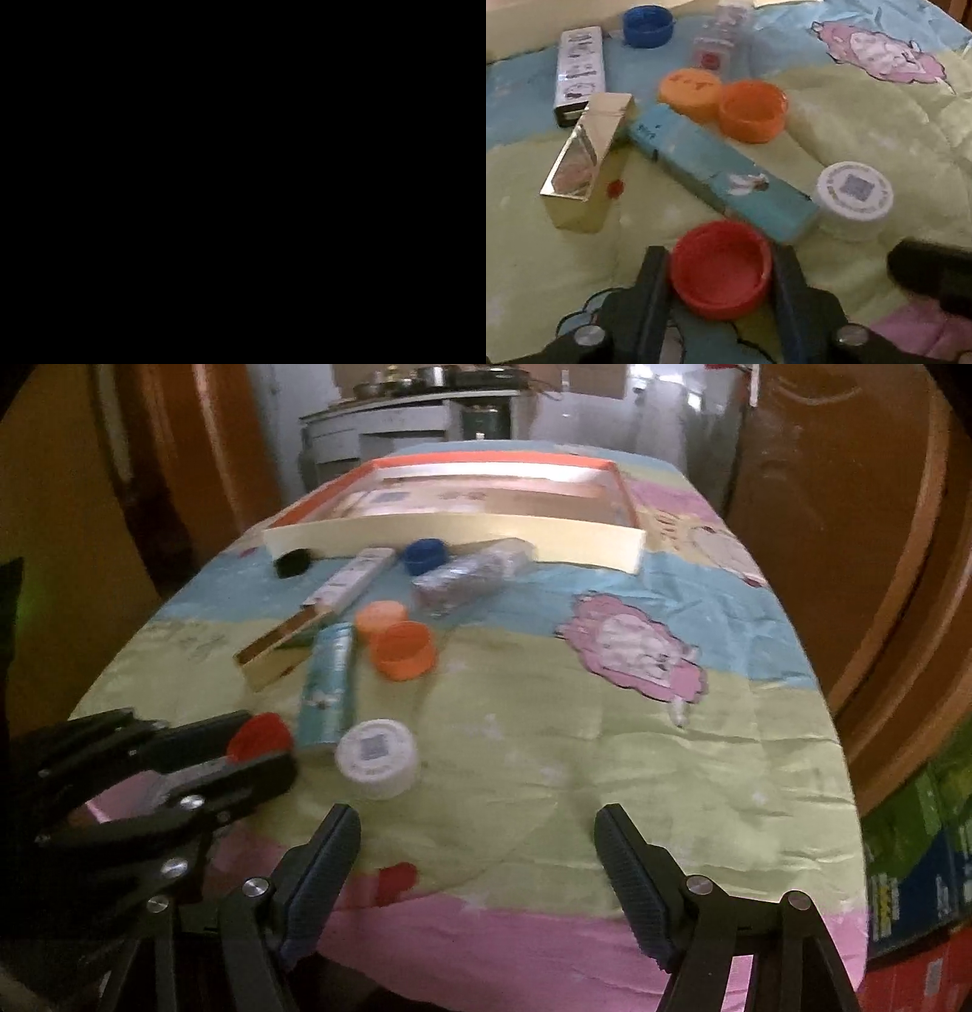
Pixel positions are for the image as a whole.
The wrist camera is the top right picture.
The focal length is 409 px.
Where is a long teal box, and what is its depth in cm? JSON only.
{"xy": [721, 176], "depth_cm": 14.4}
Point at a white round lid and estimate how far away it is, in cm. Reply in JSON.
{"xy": [854, 198], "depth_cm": 13.7}
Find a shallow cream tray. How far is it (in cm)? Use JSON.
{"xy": [617, 6], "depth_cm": 22.9}
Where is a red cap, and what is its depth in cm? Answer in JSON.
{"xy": [721, 278], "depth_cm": 11.7}
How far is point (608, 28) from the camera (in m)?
0.236
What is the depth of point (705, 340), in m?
0.111
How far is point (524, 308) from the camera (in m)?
0.113
